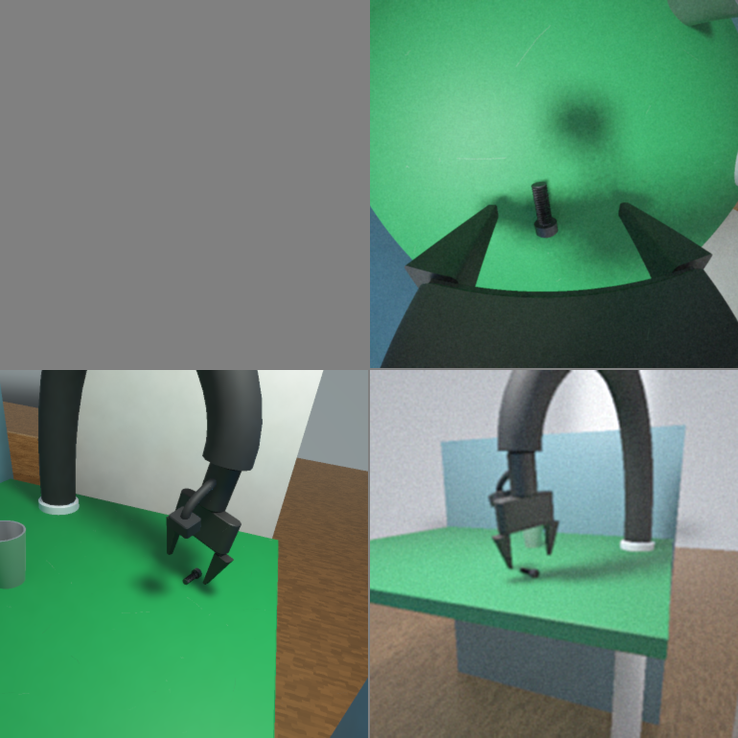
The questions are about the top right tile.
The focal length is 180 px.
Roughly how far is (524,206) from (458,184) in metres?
0.057

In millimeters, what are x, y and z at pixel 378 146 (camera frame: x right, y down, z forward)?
(-154, -34, 98)

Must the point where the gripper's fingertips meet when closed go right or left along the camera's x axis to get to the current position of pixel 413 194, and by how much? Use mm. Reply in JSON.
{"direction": "left", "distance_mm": 125}

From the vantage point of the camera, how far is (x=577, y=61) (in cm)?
11.5

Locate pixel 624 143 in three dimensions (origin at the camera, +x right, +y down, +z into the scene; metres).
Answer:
(0.061, -0.035, 0.143)

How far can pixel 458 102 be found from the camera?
10.7 centimetres

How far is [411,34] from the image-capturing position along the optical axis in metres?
0.075

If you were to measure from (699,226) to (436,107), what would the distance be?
365 mm

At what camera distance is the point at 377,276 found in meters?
0.249

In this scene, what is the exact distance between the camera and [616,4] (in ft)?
0.329

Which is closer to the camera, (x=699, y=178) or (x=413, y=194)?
(x=413, y=194)

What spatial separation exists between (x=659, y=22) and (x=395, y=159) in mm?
299

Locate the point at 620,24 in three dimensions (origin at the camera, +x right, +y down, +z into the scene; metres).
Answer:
(0.065, -0.147, 0.109)

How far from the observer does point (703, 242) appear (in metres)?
0.234

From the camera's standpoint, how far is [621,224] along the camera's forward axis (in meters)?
0.169

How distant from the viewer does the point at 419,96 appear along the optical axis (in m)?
0.097

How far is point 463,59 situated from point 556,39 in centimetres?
7.4

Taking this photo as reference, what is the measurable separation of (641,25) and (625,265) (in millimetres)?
272

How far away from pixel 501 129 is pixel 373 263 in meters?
0.536

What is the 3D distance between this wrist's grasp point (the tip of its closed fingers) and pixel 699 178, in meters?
0.201

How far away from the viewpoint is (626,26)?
0.360 ft
